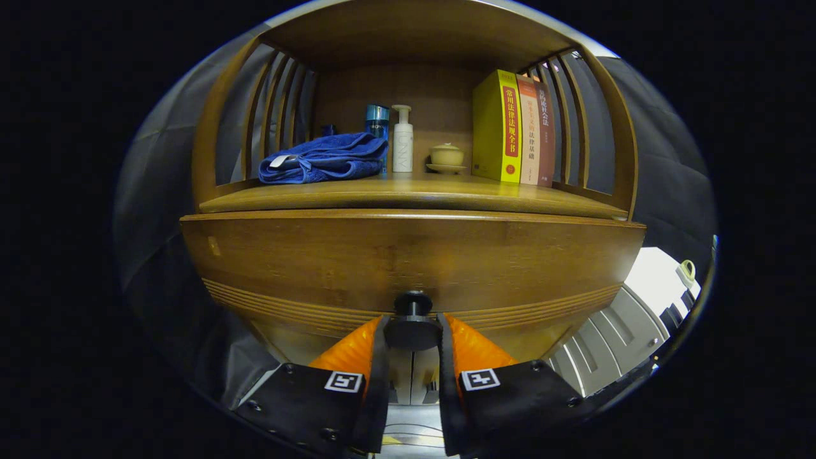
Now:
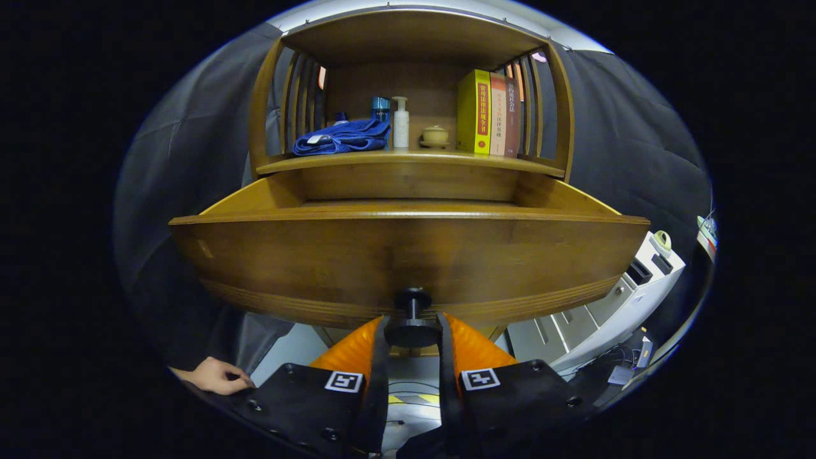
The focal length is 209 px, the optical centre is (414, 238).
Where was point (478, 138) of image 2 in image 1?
[506, 160]
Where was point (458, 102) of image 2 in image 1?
[474, 114]
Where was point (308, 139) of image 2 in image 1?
[272, 161]
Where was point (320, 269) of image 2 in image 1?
moved
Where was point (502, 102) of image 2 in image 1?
[533, 113]
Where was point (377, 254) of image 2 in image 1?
moved
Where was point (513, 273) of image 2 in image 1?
moved
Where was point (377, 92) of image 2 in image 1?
[373, 101]
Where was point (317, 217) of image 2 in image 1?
moved
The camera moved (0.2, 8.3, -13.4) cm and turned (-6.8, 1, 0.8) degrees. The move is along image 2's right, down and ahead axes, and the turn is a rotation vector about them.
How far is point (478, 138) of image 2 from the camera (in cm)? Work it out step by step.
Match in image 1: (506, 160)
Lens distortion: too large to triangulate
Depth by eye ≈ 45.4 cm
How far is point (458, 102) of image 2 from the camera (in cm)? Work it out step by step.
Match in image 1: (474, 114)
Lens distortion: too large to triangulate
Depth by eye ≈ 52.9 cm
